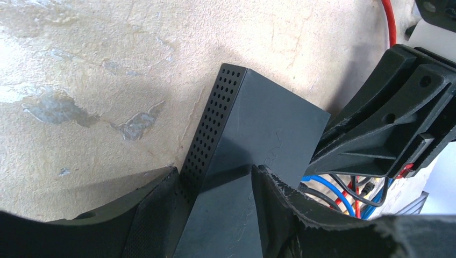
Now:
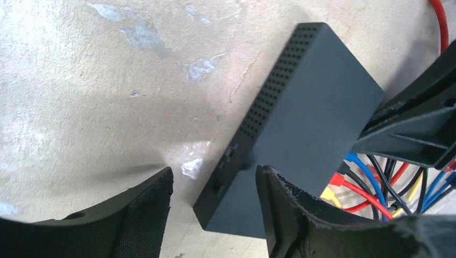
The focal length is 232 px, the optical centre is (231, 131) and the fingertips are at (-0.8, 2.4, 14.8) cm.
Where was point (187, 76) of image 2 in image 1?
[124, 135]
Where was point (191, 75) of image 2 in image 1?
[129, 133]
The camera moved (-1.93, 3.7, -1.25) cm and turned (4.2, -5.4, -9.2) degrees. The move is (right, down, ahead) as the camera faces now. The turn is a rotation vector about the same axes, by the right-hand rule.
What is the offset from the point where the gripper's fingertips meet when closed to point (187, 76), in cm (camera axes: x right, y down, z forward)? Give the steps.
Same point in image 1: (124, 135)
Lens distortion: small
Without the rotation = (124, 135) rotated by (-4.2, 5.4, 9.2) degrees = (149, 137)
Disparity in y = 137 - 76 = 61 px
Pixels from centre = 137 - 131 = 6 px
Depth = (focal length × move down - pixels from centre × move ahead) / disparity = (232 × 3.7 - 6 × (-1.25)) / 61 = (858.4 - (-7.5)) / 61 = 865.9 / 61 = 14.2 cm
Right of the camera = (x - centre x) × depth / focal length = (187 - 231) × 14.2 / 232 = -2.7 cm
Down from the camera = (y - centre y) × depth / focal length = (76 - 131) × 14.2 / 232 = -3.4 cm
From the fingertips = (right, down, depth) - fingertips = (-2.7, -3.4, 14.2) - (-0.8, 2.4, 14.8) = (-1.9, -5.8, -0.6) cm
Between the fingers? no
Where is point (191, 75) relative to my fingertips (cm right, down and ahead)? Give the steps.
Same point in image 1: (129, 133)
Lens distortion: small
Without the rotation = (129, 133) rotated by (-4.2, 5.4, 9.2) degrees = (154, 136)
Disparity in y = 136 - 75 = 61 px
Pixels from centre = 136 - 131 = 5 px
Depth = (focal length × move down - pixels from centre × move ahead) / disparity = (232 × 3.7 - 5 × (-1.25)) / 61 = (858.4 - (-6.25)) / 61 = 864.65 / 61 = 14.2 cm
Right of the camera = (x - centre x) × depth / focal length = (191 - 231) × 14.2 / 232 = -2.4 cm
Down from the camera = (y - centre y) × depth / focal length = (75 - 131) × 14.2 / 232 = -3.4 cm
From the fingertips = (right, down, depth) - fingertips = (-2.4, -3.4, 14.2) - (-0.8, 2.4, 14.8) = (-1.6, -5.8, -0.6) cm
Between the fingers? no
